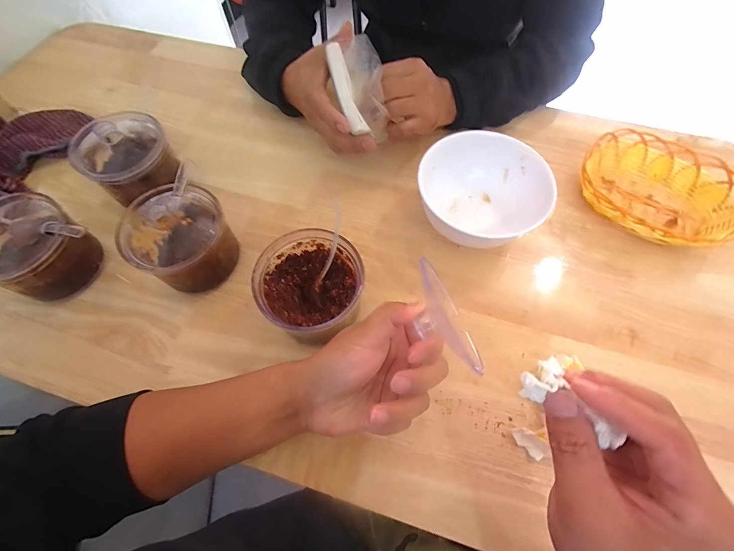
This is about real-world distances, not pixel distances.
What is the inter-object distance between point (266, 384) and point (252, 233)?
213mm

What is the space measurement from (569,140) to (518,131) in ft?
0.26

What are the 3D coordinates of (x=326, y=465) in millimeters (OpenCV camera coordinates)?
(-38, 179, 317)

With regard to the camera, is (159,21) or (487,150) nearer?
(487,150)

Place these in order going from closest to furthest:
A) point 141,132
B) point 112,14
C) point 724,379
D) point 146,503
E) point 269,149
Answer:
point 146,503 < point 724,379 < point 141,132 < point 269,149 < point 112,14

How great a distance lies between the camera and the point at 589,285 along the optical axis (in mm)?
399

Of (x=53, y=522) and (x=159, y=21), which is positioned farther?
(x=159, y=21)

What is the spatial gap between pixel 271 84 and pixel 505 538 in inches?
23.10

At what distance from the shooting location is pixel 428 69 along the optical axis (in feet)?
1.31

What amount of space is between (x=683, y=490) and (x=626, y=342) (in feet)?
0.82

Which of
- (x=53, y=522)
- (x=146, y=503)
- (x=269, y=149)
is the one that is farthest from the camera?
(x=269, y=149)

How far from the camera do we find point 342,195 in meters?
0.46

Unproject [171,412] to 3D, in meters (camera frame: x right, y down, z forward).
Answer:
(-0.160, 0.112, 0.274)

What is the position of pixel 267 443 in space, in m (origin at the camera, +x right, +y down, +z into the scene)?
(-0.082, 0.139, 0.278)

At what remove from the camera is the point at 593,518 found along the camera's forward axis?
0.17m

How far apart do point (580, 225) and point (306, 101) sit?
1.249 feet

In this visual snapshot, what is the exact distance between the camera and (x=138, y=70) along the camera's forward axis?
597 mm

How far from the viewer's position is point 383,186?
46.8 cm

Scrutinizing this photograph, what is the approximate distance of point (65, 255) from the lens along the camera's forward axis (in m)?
0.35

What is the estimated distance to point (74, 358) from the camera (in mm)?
367

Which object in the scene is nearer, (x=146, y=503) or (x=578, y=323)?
(x=146, y=503)

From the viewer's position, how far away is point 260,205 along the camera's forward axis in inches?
17.65

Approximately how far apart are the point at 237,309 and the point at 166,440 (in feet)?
0.49
